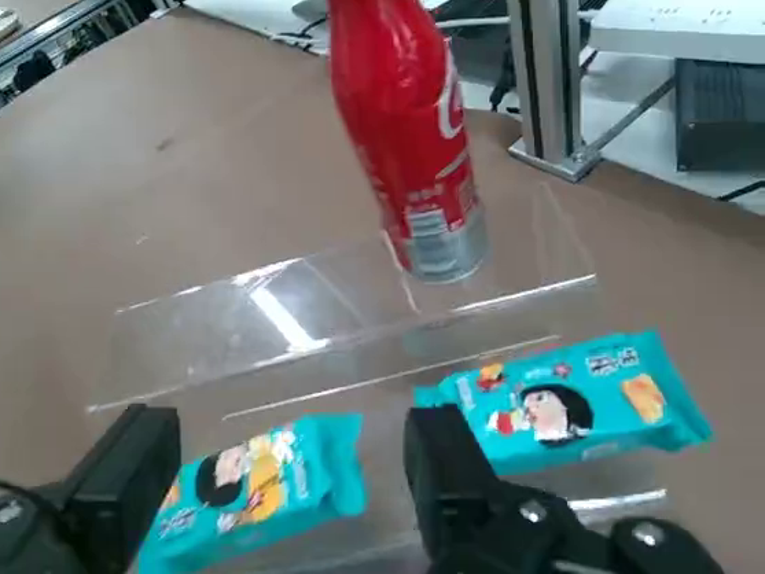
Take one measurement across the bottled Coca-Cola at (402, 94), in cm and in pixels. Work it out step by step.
Real size ~ 5.1 cm
Edge pixels: (336, 106), (461, 84)
Size in pixels = sqrt((461 - 336)**2 + (106 - 84)**2) = 127 px
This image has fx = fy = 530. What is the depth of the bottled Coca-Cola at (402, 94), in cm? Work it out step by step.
Distance = focal length * real size / size in pixels = 530 * 5.1 / 127 = 21.3 cm
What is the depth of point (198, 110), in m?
0.89
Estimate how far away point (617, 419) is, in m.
0.23
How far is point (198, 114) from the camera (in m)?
0.88
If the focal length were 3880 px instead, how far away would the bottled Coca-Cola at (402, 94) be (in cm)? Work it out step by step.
Distance = focal length * real size / size in pixels = 3880 * 5.1 / 127 = 155.8 cm
